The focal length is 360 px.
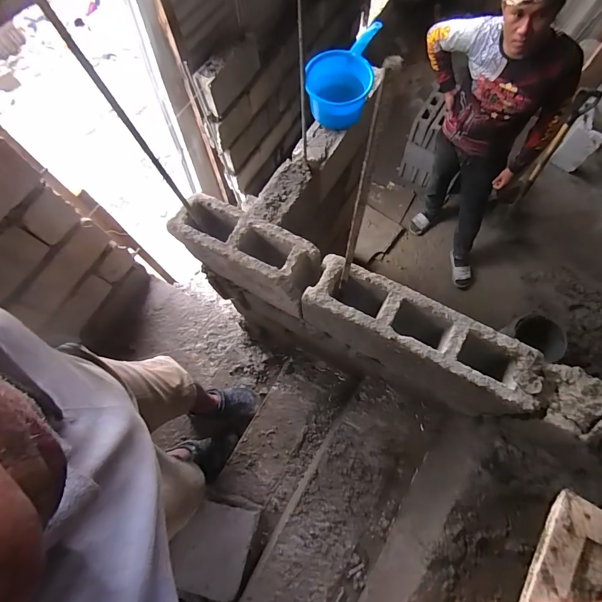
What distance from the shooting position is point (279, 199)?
0.922 meters

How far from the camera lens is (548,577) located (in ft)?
1.484

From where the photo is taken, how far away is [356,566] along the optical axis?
0.845 meters

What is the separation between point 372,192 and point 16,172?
7.232 feet

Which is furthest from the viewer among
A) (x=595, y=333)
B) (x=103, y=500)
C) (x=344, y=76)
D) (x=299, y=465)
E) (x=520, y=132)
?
(x=595, y=333)

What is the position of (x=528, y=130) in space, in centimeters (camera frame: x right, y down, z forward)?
(104.6, -78.3, 159.6)

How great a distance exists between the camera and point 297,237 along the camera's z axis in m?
0.641

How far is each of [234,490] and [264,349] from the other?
493 mm

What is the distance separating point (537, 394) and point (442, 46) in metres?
1.681

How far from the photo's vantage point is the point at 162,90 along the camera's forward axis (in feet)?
5.959

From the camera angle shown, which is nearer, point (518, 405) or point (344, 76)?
point (518, 405)

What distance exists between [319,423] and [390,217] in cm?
195.6

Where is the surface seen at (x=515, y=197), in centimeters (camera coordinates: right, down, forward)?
(149.1, -72.1, 243.0)

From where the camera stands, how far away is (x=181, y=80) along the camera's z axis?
1.692m

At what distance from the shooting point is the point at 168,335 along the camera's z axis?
6.282ft

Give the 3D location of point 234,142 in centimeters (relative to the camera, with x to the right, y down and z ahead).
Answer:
(-38.2, -92.0, 204.6)

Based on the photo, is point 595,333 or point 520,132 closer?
point 520,132

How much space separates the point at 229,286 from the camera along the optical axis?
2.858ft

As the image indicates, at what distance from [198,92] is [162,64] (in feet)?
0.677

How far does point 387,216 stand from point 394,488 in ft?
7.071

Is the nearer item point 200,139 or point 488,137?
point 488,137

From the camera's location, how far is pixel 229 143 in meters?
2.014

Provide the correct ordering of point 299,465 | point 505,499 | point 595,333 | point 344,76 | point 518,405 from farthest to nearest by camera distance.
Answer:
point 595,333, point 299,465, point 344,76, point 505,499, point 518,405
